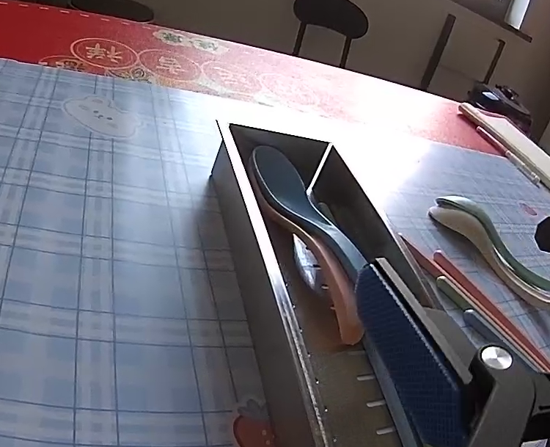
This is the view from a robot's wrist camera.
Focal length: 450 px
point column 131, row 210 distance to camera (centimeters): 25.5
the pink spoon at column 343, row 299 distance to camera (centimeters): 23.7
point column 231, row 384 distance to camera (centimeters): 19.3
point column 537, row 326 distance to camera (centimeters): 31.5
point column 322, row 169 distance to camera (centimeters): 33.9
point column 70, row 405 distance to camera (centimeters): 15.3
